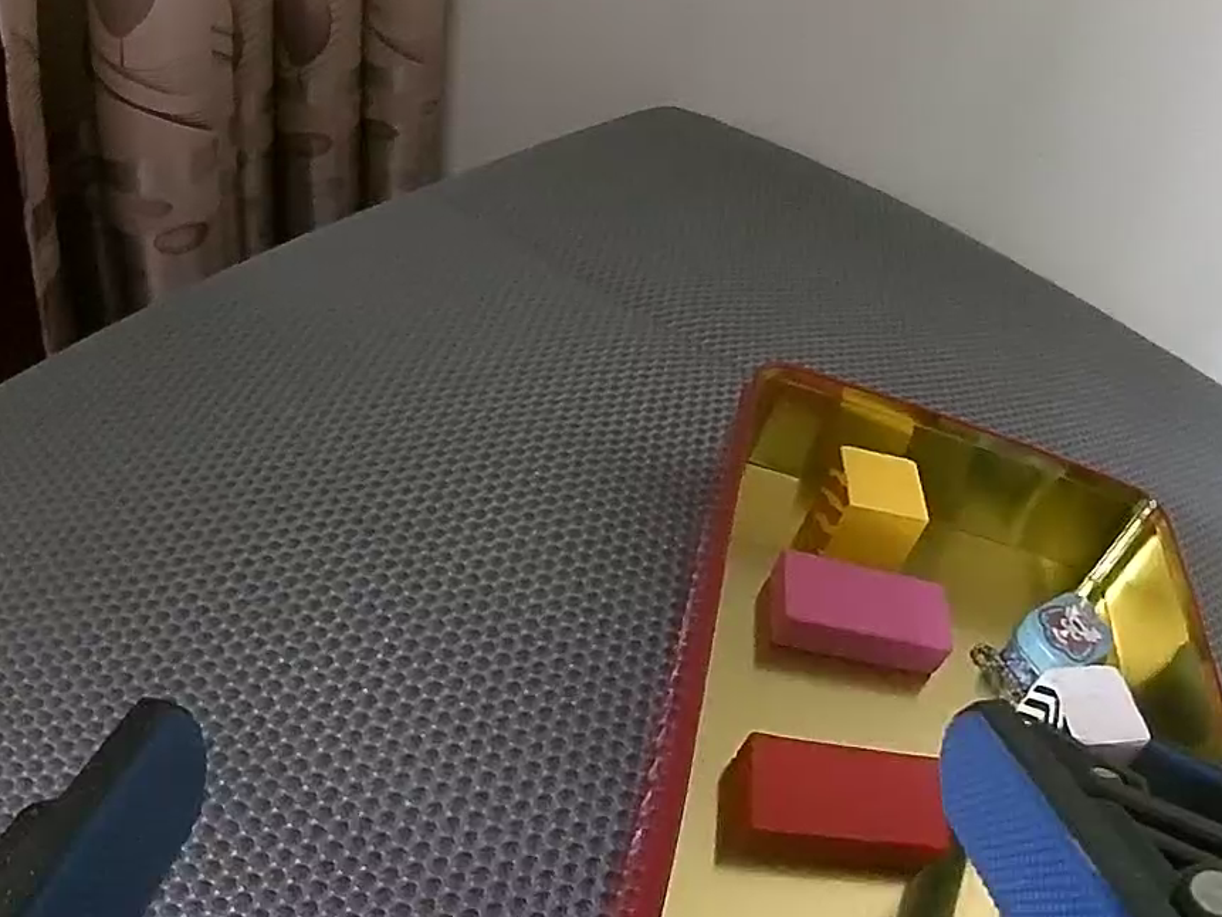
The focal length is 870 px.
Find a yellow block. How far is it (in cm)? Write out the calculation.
Pixel: (866, 518)
Endpoints: (819, 486), (920, 534)
Span in the image = sqrt((920 - 819)**2 + (534 - 486)**2) = 112 px
Actual span ~ 4.1 cm
Distance from the camera = focal length * actual span / span in the image = 870 * 4.1 / 112 = 31.8 cm
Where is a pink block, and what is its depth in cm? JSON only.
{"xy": [828, 608], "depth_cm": 27.3}
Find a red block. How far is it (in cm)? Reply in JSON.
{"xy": [795, 801], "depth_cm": 21.7}
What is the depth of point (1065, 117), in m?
0.491
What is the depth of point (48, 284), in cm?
51.0
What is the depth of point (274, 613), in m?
0.266
